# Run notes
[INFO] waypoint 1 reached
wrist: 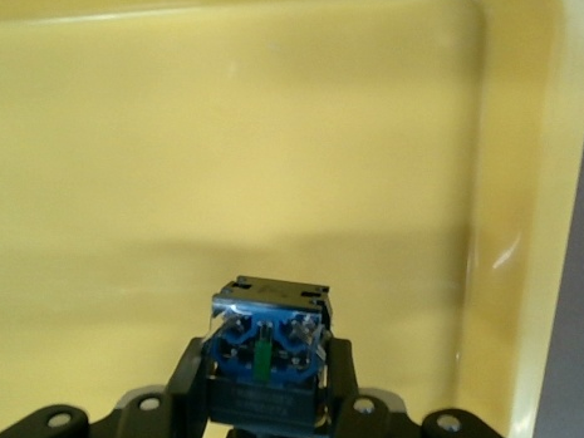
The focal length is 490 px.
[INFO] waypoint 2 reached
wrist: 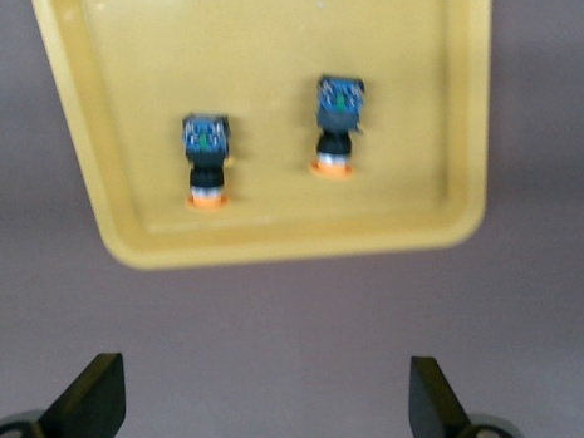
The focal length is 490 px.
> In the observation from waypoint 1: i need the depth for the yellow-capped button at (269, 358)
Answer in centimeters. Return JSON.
{"value_cm": 14.5}
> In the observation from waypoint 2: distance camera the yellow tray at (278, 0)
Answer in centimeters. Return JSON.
{"value_cm": 36.7}
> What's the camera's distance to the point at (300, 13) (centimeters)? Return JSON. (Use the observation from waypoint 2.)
{"value_cm": 37.0}
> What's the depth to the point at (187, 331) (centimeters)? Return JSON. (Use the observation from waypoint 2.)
{"value_cm": 50.6}
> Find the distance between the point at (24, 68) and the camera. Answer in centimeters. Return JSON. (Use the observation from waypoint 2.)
{"value_cm": 40.1}
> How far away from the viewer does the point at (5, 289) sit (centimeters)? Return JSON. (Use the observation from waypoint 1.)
{"value_cm": 20.5}
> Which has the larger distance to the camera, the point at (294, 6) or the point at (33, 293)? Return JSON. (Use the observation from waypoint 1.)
{"value": "point at (33, 293)"}
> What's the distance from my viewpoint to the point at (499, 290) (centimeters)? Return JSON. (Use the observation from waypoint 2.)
{"value_cm": 46.3}
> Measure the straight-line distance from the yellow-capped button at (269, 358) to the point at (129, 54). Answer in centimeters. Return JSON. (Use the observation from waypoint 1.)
{"value_cm": 11.1}
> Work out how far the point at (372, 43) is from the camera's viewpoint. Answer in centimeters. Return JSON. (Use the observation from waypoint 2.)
{"value_cm": 37.7}
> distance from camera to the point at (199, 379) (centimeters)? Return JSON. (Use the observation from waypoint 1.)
{"value_cm": 14.1}
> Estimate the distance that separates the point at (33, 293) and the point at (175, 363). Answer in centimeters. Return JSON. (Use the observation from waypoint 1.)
{"value_cm": 6.8}
